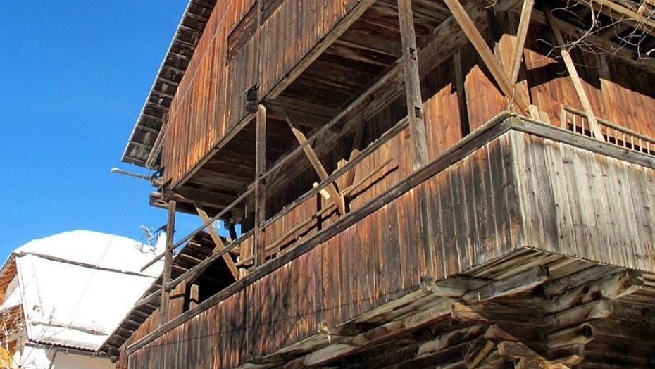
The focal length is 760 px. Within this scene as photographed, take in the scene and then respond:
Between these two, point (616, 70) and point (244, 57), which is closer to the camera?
point (616, 70)

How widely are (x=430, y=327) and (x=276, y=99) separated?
4.90m

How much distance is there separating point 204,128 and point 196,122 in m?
0.65

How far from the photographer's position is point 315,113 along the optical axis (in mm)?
12697

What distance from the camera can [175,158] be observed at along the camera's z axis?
16124 millimetres

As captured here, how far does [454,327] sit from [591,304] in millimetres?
1981

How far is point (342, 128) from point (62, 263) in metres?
18.7

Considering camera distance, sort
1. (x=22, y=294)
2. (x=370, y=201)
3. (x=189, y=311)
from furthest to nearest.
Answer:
1. (x=22, y=294)
2. (x=189, y=311)
3. (x=370, y=201)

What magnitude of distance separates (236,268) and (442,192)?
810 cm

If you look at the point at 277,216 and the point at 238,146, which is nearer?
the point at 277,216

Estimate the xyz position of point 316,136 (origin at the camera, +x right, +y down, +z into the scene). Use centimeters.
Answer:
(-15, -68, 1074)

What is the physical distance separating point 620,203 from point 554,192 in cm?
91

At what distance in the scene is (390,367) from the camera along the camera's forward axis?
10486 mm

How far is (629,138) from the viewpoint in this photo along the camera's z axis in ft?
32.8

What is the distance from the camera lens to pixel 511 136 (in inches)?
269

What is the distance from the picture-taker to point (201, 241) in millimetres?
16527

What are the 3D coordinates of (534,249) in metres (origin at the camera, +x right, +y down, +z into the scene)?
(1.79, 0.56, 6.55)

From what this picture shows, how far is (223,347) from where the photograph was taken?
1141cm

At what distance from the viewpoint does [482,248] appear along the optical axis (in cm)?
691

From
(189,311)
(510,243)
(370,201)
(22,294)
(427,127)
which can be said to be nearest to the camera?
(510,243)

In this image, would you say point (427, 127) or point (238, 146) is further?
point (238, 146)

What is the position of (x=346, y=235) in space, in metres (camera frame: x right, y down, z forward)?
(0.23, 0.60, 9.00)

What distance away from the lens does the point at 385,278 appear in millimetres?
8159
